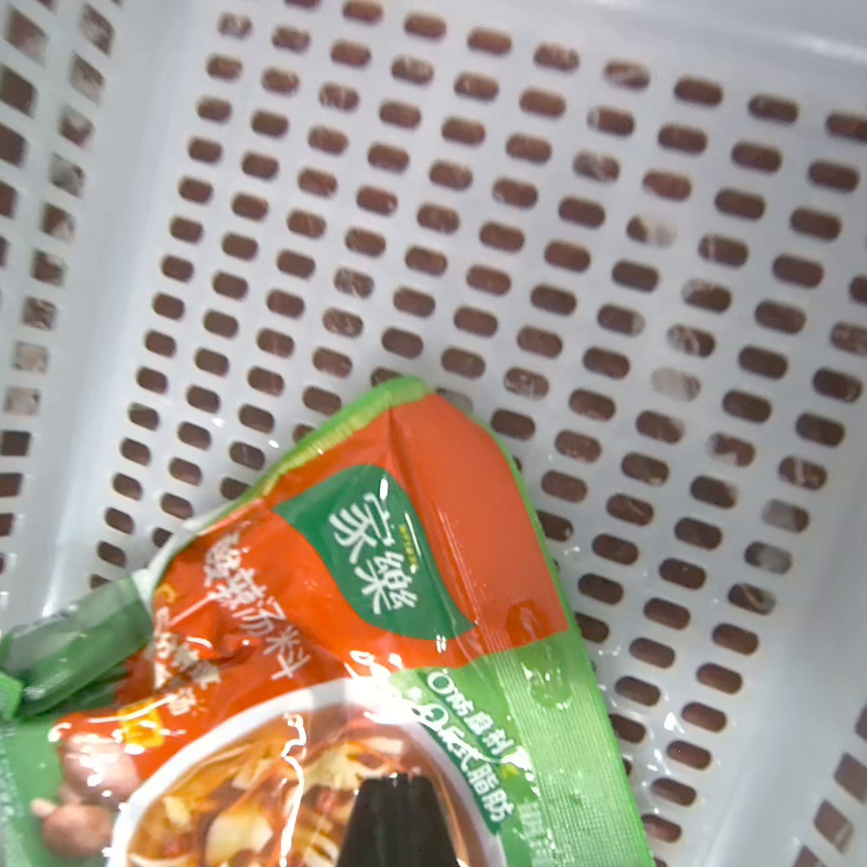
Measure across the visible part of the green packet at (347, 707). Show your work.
True size ~ 13.9 cm
Opposite edges: (2, 814), (578, 636)
Size in the image = sqrt((578 - 2)**2 + (814 - 636)**2) = 603 px
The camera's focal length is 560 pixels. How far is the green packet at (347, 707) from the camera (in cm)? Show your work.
Distance = focal length * true size / size in the image = 560 * 13.9 / 603 = 12.9 cm
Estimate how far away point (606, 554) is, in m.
0.133
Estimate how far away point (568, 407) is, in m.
0.131
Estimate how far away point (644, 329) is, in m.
0.126
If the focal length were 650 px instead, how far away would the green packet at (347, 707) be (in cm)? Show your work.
Distance = focal length * true size / size in the image = 650 * 13.9 / 603 = 15.0 cm
